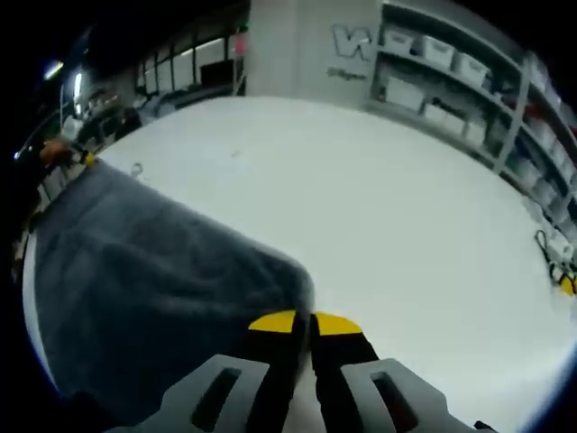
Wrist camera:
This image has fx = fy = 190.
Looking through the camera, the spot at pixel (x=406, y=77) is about 140.7 centimetres away.
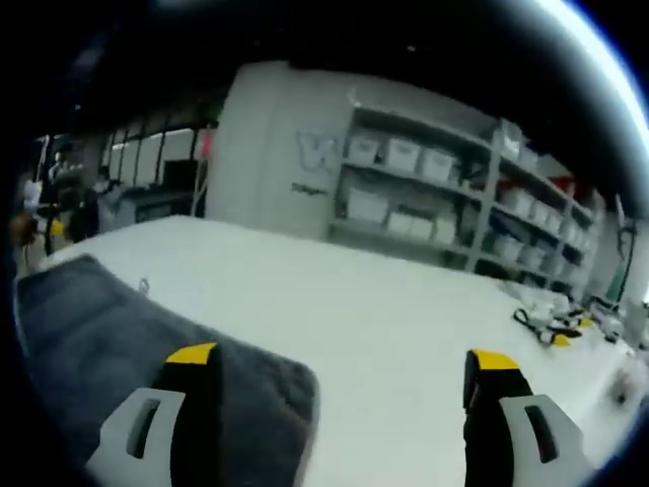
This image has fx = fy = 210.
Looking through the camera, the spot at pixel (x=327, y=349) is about 29.3 centimetres away.
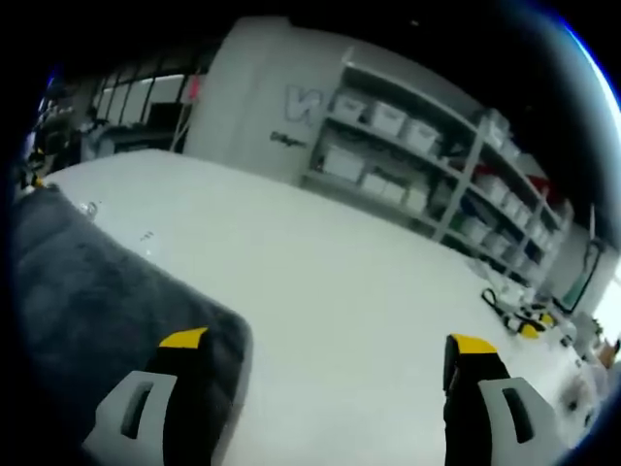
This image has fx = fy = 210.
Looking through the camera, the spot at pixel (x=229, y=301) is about 19.4 centimetres away.
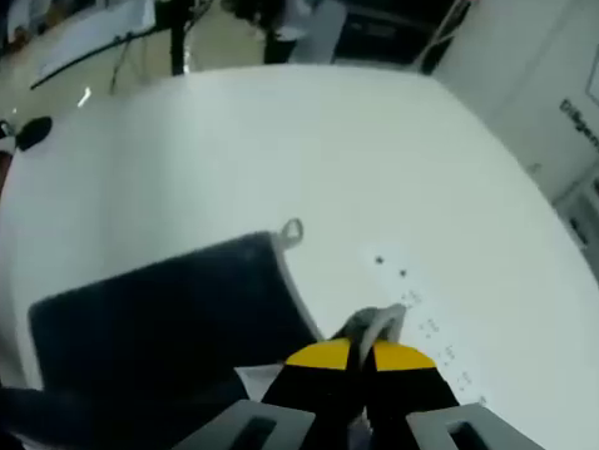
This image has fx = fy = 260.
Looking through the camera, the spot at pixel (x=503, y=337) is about 26.2 centimetres away.
